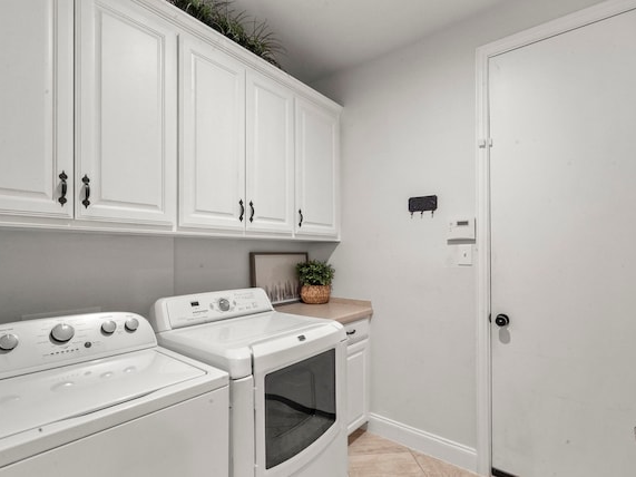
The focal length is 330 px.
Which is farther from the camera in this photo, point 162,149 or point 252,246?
point 252,246

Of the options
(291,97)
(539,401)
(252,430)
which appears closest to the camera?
(252,430)

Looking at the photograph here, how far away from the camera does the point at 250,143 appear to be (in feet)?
6.02

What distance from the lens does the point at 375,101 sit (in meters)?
2.40

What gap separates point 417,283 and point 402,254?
0.22 metres

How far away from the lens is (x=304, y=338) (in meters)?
1.44

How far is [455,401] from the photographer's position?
2.00m

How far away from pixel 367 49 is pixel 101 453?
2.54 metres

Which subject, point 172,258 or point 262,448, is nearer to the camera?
point 262,448

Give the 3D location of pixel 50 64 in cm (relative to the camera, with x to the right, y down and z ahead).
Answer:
(-93, -61, 113)

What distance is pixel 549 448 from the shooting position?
1.68 metres

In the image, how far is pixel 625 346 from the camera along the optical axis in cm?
151

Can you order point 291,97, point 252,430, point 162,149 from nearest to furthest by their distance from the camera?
point 252,430 → point 162,149 → point 291,97

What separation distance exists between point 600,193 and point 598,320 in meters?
0.61

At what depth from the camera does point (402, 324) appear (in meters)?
2.24

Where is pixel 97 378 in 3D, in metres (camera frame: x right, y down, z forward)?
(-0.71, 0.45, 1.05)

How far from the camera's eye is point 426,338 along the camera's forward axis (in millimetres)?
2131

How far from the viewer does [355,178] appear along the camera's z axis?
251 cm

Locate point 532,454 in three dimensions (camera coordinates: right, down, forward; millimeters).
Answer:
(1135, 1138, 1729)

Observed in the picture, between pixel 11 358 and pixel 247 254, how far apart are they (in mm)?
1318

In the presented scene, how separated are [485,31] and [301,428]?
236 centimetres

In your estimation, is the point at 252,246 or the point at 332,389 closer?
the point at 332,389

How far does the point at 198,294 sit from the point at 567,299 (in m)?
1.87
